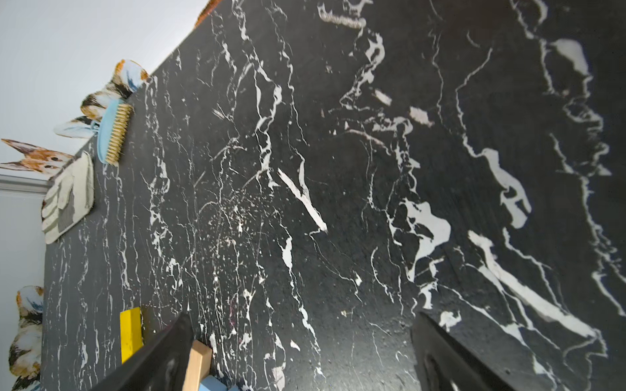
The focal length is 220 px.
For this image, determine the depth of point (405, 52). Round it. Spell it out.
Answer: Nineteen centimetres
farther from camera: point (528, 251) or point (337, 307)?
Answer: Point (337, 307)
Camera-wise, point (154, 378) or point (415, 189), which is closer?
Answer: Point (154, 378)
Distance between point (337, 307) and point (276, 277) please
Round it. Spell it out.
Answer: Seven centimetres
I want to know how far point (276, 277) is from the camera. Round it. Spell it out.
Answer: Twenty-three centimetres
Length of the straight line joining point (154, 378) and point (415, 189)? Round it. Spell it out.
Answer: Eighteen centimetres
